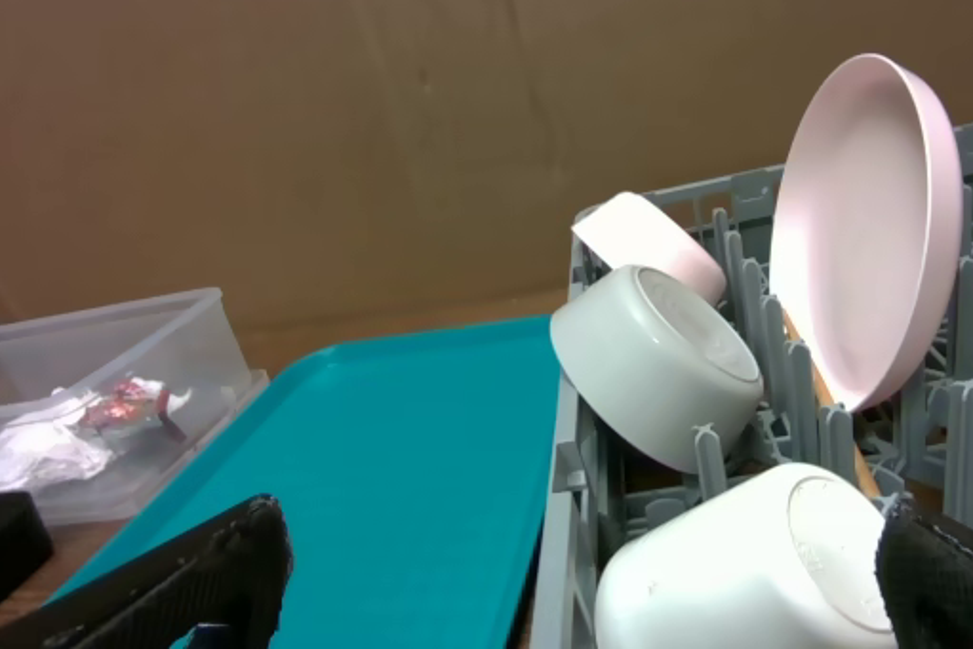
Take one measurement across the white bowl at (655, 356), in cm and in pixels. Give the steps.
Physical size: about 10.0 cm
Edge pixels: (584, 291), (734, 440)
Size in pixels = sqrt((734 - 584)^2 + (440 - 291)^2) = 211 px
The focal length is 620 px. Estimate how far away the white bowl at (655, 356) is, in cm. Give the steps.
Distance = focal length * physical size / size in pixels = 620 * 10.0 / 211 = 29.4 cm
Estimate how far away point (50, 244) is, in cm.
75.9
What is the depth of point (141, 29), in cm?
61.2
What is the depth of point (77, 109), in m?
0.666
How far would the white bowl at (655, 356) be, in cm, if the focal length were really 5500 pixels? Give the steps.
Distance = focal length * physical size / size in pixels = 5500 * 10.0 / 211 = 260.7 cm
